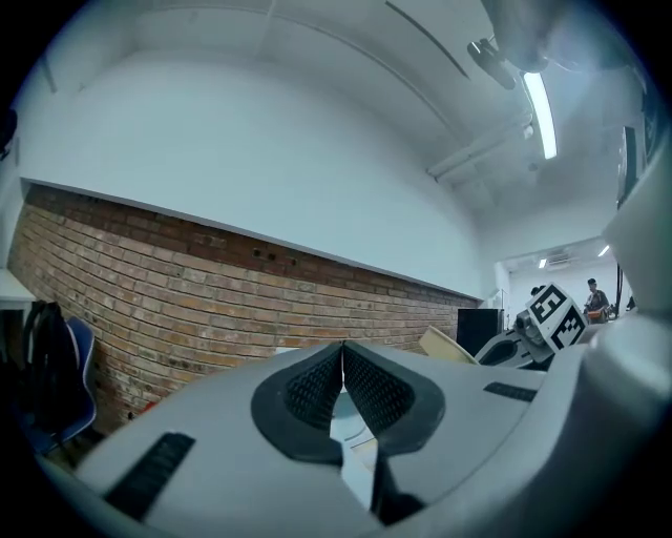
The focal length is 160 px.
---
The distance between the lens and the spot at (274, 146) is seventy-two centimetres.
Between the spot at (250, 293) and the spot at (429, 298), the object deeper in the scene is the spot at (429, 298).
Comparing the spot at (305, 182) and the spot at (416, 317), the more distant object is the spot at (416, 317).
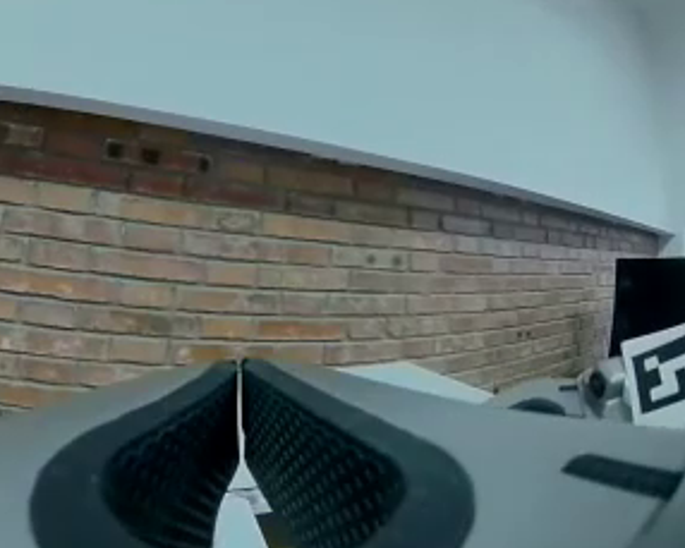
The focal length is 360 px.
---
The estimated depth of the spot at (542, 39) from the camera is one hundred twenty-seven centimetres.
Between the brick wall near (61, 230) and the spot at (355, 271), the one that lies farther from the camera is the spot at (355, 271).
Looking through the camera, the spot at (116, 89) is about forty-eight centimetres away.
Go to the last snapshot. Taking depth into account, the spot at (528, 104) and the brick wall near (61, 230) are one hundred forty-four centimetres apart.
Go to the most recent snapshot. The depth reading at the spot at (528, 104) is one hundred seventeen centimetres.
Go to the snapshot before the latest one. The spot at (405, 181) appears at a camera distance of one hundred thirty-three centimetres.
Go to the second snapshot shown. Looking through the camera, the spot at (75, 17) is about forty-two centimetres away.
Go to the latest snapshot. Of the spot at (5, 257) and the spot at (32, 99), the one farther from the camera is the spot at (5, 257).
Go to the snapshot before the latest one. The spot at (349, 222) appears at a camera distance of ninety centimetres.
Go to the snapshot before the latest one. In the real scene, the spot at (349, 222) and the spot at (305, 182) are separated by thirty-three centimetres, point to point.
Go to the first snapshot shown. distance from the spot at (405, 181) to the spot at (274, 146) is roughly one hundred eighteen centimetres
